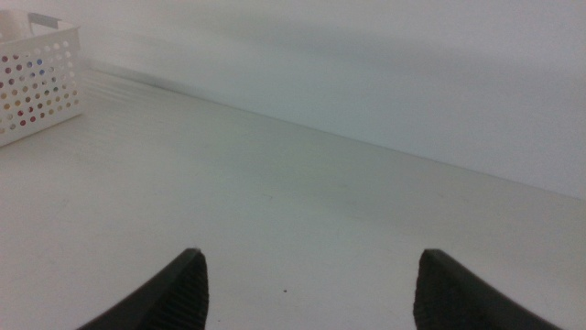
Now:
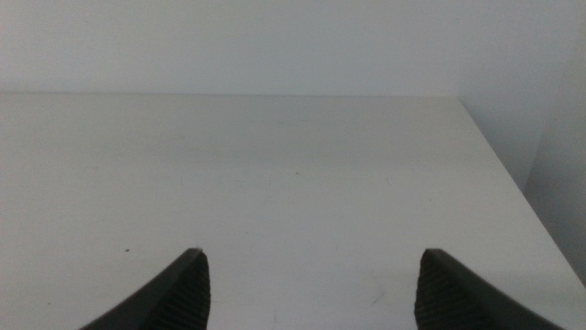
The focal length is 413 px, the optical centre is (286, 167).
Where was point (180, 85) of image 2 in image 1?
[355, 130]
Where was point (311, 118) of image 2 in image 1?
[480, 201]
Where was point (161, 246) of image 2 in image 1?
[317, 300]
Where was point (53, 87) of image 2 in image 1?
[247, 105]
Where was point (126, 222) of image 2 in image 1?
[290, 263]
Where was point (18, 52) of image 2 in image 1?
[229, 71]
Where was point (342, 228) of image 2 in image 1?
out of view
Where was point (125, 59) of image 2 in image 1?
[314, 97]
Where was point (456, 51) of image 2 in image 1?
out of view
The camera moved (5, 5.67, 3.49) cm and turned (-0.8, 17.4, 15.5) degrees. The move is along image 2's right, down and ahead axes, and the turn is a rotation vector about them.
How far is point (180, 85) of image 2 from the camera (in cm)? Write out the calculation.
Same point in image 1: (355, 130)
Lens distortion: small
With the camera's turn undone = (355, 130) rotated by (0.8, -17.4, -15.5) degrees = (217, 124)
Parallax in y = 124 - 85 = 39 px
Pixels from centre = 124 - 167 = -43 px
Depth = (focal length * move down - pixels from centre * move ahead) / parallax = (413 * 5.67 - (-43) * 3.49) / 39 = (2341.71 - (-150.07)) / 39 = 2491.78 / 39 = 63.9 cm
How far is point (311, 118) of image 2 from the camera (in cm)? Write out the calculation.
Same point in image 1: (480, 201)
Lens distortion: small
With the camera's turn undone = (480, 201) rotated by (0.8, -17.4, -15.5) degrees = (345, 160)
Parallax in y = 160 - 118 = 42 px
Pixels from centre = 160 - 167 = -7 px
Depth = (focal length * move down - pixels from centre * move ahead) / parallax = (413 * 5.67 - (-7) * 3.49) / 42 = (2341.71 - (-24.43)) / 42 = 2366.14 / 42 = 56.3 cm
